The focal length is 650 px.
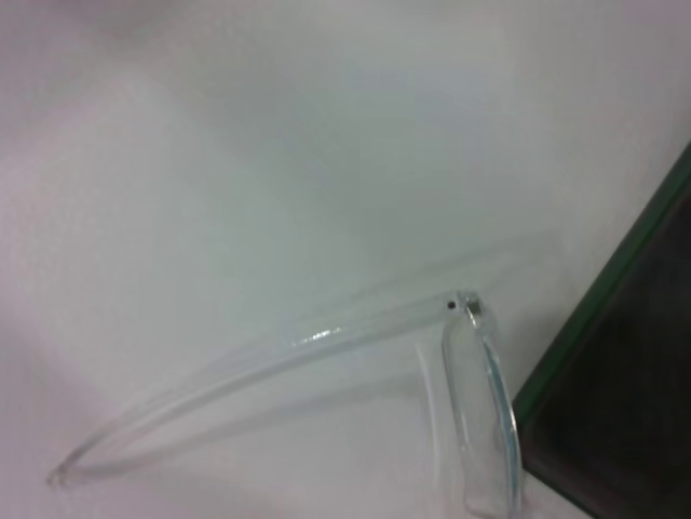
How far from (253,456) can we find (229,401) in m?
0.021

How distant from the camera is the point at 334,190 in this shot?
0.233m

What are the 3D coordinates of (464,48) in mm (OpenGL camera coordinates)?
(41, 77, -239)

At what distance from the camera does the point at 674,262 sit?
22.4 centimetres

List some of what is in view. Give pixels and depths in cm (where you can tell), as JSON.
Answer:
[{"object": "clear glasses", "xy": [323, 336]}, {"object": "case", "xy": [633, 401], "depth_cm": 22.4}]

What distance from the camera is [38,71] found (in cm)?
22.6

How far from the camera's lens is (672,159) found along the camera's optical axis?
24.0 centimetres

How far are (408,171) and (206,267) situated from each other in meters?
0.079

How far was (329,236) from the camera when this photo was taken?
0.233 meters

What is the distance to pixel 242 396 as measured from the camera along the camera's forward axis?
0.229 meters

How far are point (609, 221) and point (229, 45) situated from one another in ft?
0.492

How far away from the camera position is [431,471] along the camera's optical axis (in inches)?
9.16

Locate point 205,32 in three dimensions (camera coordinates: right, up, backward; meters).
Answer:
(-0.052, 0.080, -0.231)

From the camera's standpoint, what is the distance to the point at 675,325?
224 millimetres

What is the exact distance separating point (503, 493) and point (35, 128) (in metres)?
0.206
